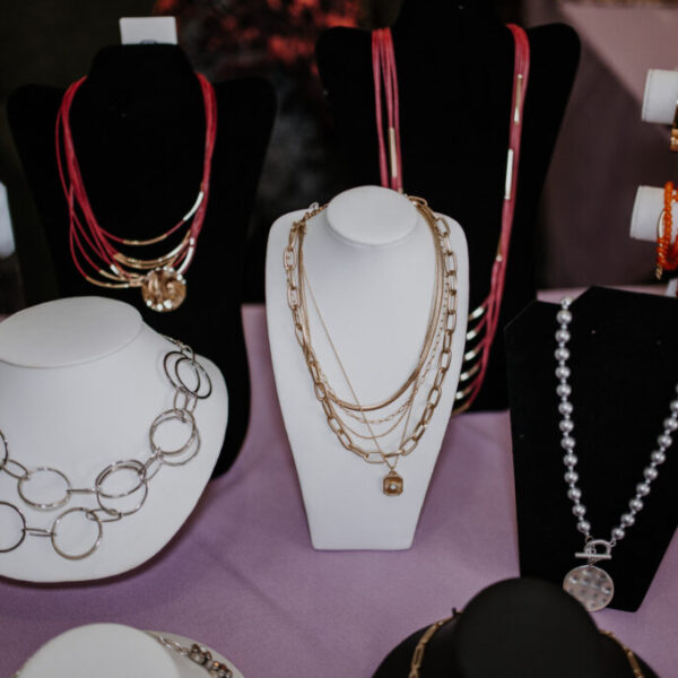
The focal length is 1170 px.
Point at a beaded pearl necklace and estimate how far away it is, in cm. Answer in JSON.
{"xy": [598, 550], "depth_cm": 83.3}
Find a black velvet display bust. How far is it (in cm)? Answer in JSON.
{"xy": [157, 188], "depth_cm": 95.1}
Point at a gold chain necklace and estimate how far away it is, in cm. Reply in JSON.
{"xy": [413, 380], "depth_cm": 83.6}
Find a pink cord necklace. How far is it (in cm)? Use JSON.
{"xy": [392, 180], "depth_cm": 97.6}
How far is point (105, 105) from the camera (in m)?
0.93
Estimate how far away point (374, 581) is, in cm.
87.2
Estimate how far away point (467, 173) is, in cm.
97.2
